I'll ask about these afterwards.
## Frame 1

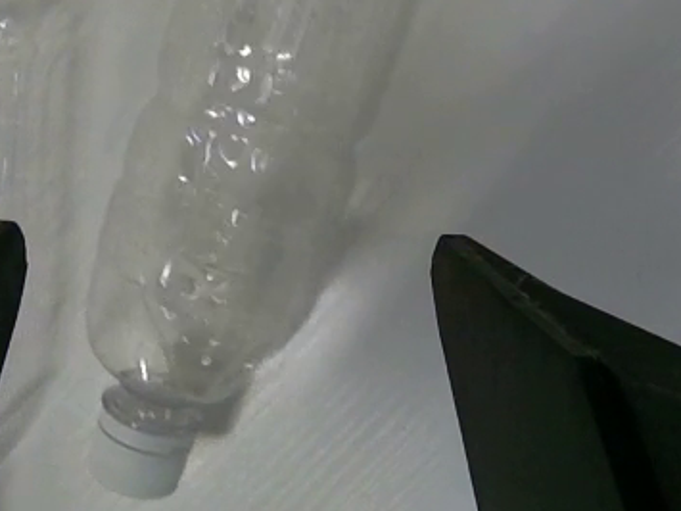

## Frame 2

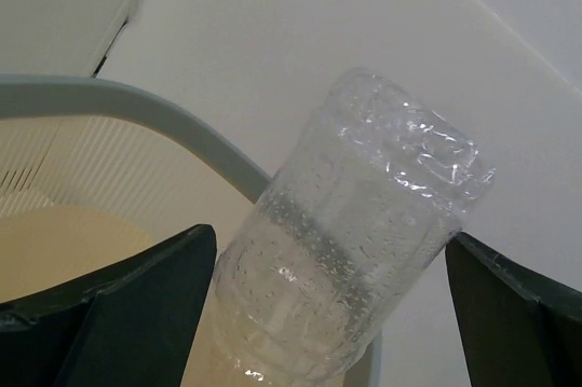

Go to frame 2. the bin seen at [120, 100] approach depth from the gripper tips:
15.1 cm
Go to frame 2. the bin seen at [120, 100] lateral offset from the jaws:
15.2 cm left
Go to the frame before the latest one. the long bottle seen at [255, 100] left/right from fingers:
0.6 cm right
